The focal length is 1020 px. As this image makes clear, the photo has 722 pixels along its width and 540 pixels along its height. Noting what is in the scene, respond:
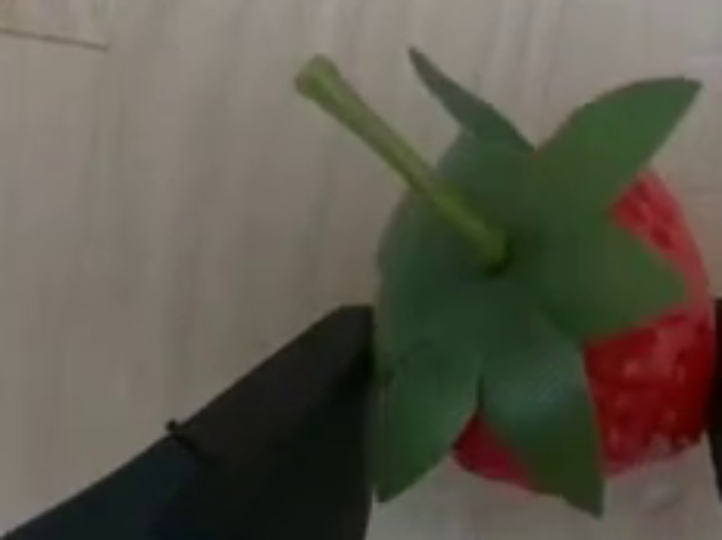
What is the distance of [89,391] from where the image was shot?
0.376 feet

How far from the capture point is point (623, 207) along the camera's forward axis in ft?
0.298

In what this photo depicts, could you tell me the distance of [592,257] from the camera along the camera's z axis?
0.085 meters

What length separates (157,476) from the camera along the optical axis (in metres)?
0.069

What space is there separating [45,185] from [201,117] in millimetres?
18

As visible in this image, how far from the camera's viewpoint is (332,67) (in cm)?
10.7

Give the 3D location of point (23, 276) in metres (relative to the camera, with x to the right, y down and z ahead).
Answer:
(-0.036, 0.000, 0.113)

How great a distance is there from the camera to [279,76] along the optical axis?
0.108 metres

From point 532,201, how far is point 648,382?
0.75 inches

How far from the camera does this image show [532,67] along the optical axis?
0.346 feet

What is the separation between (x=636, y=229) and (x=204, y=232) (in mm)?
47

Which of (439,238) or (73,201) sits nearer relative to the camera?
(439,238)

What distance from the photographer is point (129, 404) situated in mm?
114

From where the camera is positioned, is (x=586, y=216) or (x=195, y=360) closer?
(x=586, y=216)

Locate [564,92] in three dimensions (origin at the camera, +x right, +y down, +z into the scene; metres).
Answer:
(0.022, -0.019, 0.106)

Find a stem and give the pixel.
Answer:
(398,151)
